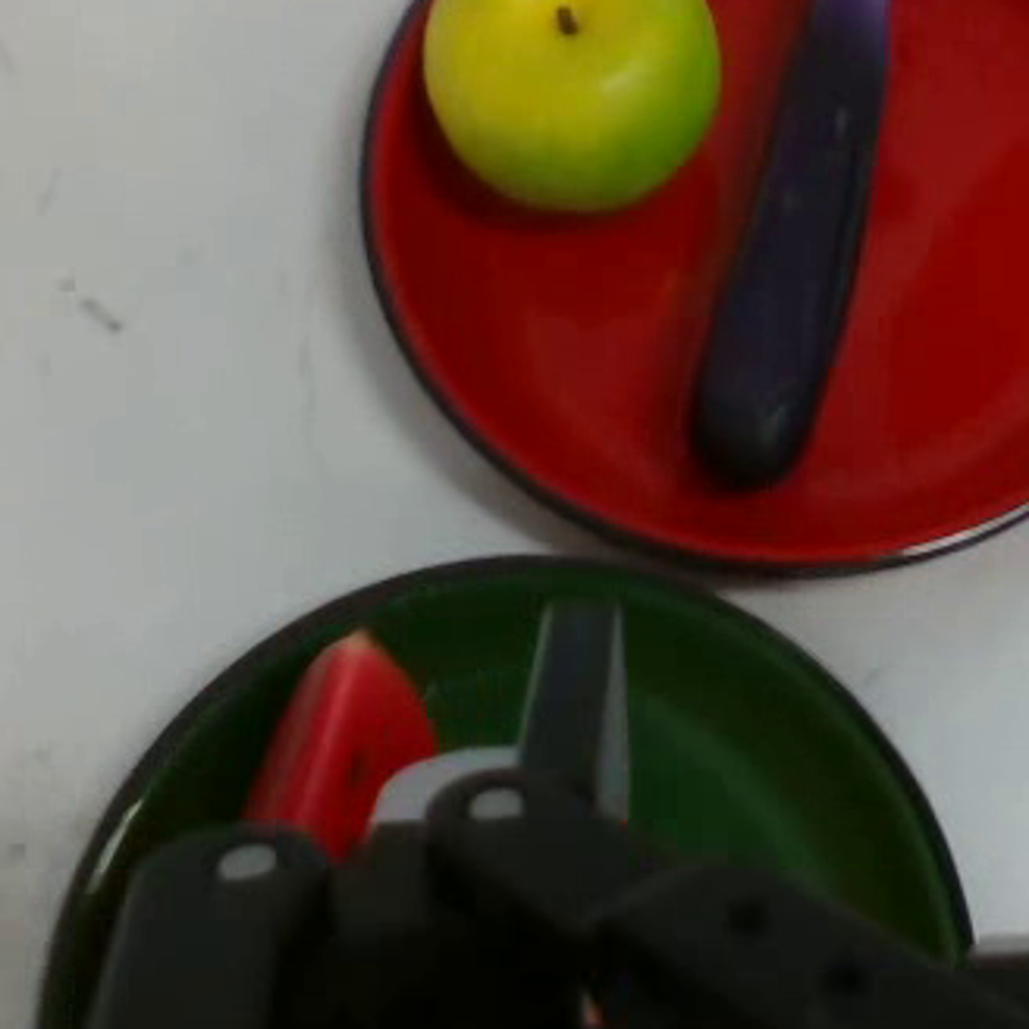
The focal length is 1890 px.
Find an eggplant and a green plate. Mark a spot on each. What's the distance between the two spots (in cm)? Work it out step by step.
Eggplant: at (798, 199), depth ≈ 50.9 cm
Green plate: at (760, 735), depth ≈ 47.0 cm
Difference across the image ≈ 13.8 cm
Depth difference = 50.9 - 47.0 = 3.9 cm
Distance = √(difference across the image² + depth difference²) = √(13.8² + 3.9²) = 14.3 cm
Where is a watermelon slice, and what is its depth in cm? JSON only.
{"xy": [343, 741], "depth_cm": 41.1}
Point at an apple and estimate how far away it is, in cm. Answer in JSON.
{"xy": [566, 61], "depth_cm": 50.4}
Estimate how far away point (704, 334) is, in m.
0.532
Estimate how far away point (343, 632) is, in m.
0.473
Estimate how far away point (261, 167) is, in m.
0.550
